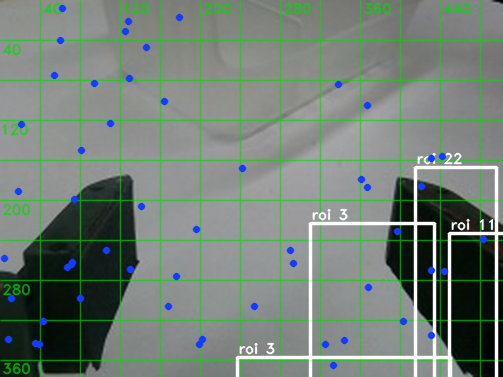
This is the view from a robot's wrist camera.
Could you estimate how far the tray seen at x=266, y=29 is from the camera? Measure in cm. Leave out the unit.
25.6
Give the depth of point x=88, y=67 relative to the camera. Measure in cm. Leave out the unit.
30.1
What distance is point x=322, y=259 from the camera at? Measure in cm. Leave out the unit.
20.0
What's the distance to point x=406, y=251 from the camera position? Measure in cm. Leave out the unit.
9.8
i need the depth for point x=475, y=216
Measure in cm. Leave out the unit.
8.3
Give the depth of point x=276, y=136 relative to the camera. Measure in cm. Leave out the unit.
26.5
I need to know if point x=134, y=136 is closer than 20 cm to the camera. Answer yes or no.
No
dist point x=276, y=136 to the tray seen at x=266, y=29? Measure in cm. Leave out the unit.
6.6
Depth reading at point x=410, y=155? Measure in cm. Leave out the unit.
26.7
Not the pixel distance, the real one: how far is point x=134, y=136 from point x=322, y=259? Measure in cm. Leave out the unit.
13.3
